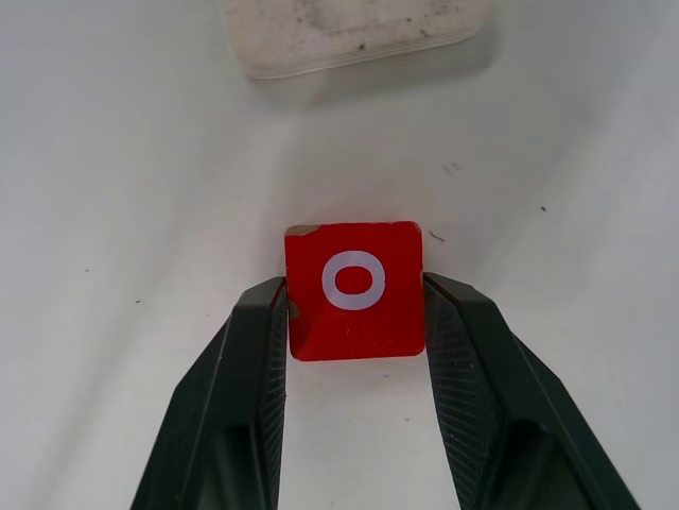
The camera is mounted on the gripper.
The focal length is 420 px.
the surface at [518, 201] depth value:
11 cm
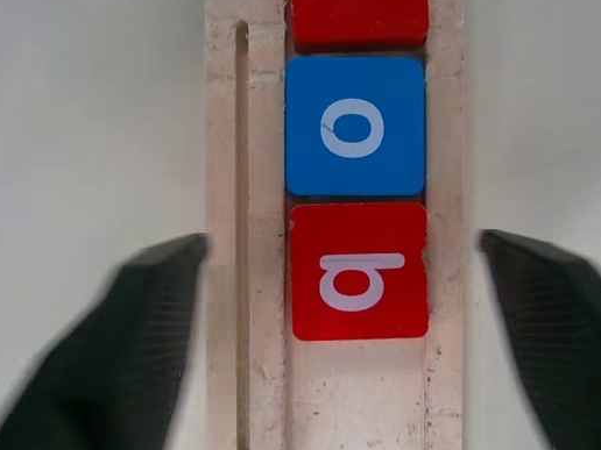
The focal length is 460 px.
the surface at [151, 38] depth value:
12 cm
